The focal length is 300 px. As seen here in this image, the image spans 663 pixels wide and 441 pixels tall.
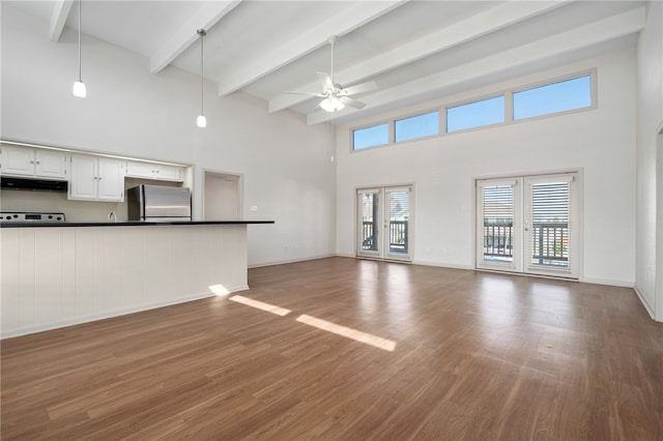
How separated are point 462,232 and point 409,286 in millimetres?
2523

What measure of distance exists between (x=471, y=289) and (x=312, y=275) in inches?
112

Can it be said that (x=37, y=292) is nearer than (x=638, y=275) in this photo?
Yes

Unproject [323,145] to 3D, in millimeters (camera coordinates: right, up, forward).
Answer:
(-229, 2211, 8883)

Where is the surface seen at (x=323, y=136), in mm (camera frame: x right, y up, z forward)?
(-229, 2488, 8891)

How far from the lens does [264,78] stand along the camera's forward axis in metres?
6.23

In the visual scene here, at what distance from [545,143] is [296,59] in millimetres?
4865

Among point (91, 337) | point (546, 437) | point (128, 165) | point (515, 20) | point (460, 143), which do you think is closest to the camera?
point (546, 437)

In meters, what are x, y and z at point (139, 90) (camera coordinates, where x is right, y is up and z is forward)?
(-3.39, 2.30, 5.33)

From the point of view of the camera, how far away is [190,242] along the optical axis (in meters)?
4.12

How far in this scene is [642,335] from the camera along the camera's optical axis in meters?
2.87

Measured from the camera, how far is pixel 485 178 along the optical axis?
253 inches

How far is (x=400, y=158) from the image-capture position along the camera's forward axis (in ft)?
25.4

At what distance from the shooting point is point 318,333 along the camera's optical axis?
291 centimetres

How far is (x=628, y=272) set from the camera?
4.96m

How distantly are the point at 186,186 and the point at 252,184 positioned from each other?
145 centimetres

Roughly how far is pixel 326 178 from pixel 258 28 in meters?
4.72

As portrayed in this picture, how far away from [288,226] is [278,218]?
14.9 inches

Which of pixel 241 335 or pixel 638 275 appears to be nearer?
pixel 241 335

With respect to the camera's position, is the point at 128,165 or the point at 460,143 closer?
the point at 128,165

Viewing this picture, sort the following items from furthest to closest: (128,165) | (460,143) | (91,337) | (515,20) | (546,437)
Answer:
(460,143), (128,165), (515,20), (91,337), (546,437)

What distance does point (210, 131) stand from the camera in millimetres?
6316

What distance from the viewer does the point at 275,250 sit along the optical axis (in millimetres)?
7551
